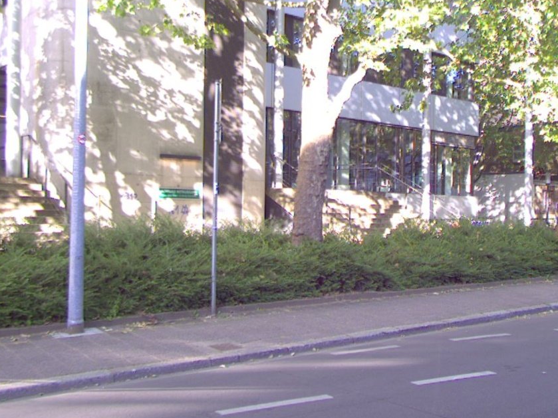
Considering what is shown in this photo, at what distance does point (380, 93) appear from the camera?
97.8 feet

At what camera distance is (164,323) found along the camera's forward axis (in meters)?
8.62

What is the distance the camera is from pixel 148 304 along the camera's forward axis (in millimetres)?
9010

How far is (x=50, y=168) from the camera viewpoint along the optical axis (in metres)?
16.8

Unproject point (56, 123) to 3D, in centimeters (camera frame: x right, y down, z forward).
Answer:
(-555, -205, 1677)

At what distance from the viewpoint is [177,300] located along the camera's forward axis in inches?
360

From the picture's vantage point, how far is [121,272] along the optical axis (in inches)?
362

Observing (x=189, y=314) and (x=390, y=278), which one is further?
(x=390, y=278)

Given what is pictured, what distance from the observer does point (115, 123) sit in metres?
17.1

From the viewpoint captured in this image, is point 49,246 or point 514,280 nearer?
point 49,246

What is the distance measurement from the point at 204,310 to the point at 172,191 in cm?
909

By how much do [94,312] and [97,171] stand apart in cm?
888

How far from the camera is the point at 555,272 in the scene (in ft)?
49.8

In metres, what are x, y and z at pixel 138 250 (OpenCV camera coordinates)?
(-1.95, 0.56, 9.29)

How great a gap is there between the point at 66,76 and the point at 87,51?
915 centimetres

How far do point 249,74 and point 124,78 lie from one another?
3.97m

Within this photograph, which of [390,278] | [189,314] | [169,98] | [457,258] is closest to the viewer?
[189,314]

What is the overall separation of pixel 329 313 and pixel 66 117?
10.00 metres

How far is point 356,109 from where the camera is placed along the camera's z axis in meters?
28.9

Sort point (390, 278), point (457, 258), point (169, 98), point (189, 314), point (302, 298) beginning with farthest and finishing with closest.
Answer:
1. point (169, 98)
2. point (457, 258)
3. point (390, 278)
4. point (302, 298)
5. point (189, 314)

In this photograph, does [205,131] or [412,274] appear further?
[205,131]

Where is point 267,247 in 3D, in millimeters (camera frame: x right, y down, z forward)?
(-196, 634, 11333)

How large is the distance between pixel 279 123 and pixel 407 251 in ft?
31.9
